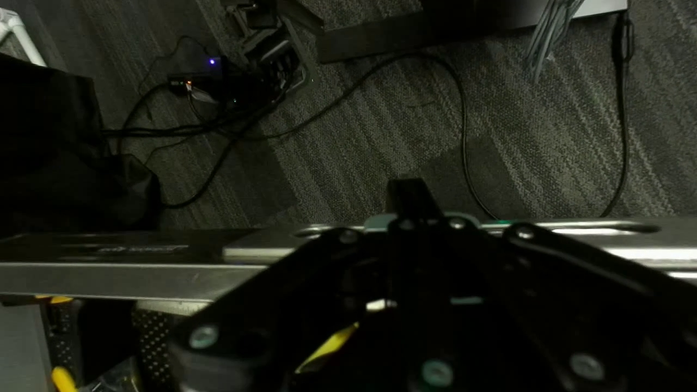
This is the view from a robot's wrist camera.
Q1. How much distance separates the camera from the spot at pixel (452, 202)? (Unit: mm) Roughly is fine. Tell me briefly.
A1. Its depth is about 935 mm.

Q2. How much distance separates the camera from the spot at pixel (378, 202)? (Unit: mm) Roughly is fine. Tell me briefly.
A2. Its depth is about 999 mm.

Q3. How much distance separates the camera from the spot at pixel (380, 206)? (Unit: mm) Roughly is fine. Tell me briefly.
A3. Its depth is about 999 mm.

Q4. For the log: distance between the spot at pixel (380, 206) and the spot at pixel (452, 202)? (Unit: mm) Roughly is fine. Tell me briefly.
A4. I get 176 mm.

